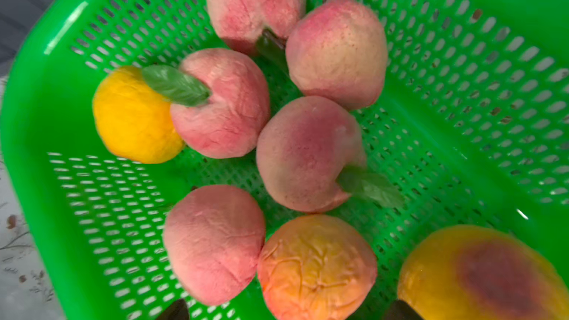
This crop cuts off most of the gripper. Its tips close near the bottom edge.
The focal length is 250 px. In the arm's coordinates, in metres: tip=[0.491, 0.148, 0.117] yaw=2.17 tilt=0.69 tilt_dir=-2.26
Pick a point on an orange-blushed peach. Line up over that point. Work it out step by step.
Orange-blushed peach: pixel (316, 274)
Spot straight below the gripper: (306, 293)
Error right in the picture ≈ 0.006 m
Error up in the picture ≈ 0.008 m
Picture right, in the arm's axes = (cos(yaw), sin(yaw)) = (cos(2.17), sin(2.17)) = (-0.564, 0.826)
Picture up, in the arm's axes = (-sin(yaw), cos(yaw)) = (-0.826, -0.564)
Move = error right · picture right + error up · picture up = 0.006 · (-0.564, 0.826) + 0.008 · (-0.826, -0.564) = (-0.010, 0.000) m
Goal = tip + move = (0.491, 0.148) + (-0.010, 0.000) = (0.481, 0.148) m
Length of the move = √((-0.010)² + 0.000²) = 0.010 m
Lined up to begin with (within 0.02 m)? 0.010 < 0.02, so yes
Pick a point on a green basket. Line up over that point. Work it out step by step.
Green basket: pixel (522, 51)
Spot straight below the gripper: (306, 293)
Error right in the picture ≈ 0.107 m
Error up in the picture ≈ 0.107 m
Picture right, in the arm's axes = (cos(yaw), sin(yaw)) = (cos(2.17), sin(2.17)) = (-0.564, 0.826)
Picture up, in the arm's axes = (-sin(yaw), cos(yaw)) = (-0.826, -0.564)
Move = error right · picture right + error up · picture up = 0.107 · (-0.564, 0.826) + 0.107 · (-0.826, -0.564) = (-0.149, 0.028) m
Goal = tip + move = (0.491, 0.148) + (-0.149, 0.028) = (0.342, 0.176) m
Length of the move = √((-0.149)² + 0.028²) = 0.152 m
Lined up to begin with (within 0.02 m)? 0.152 ≥ 0.02, so no
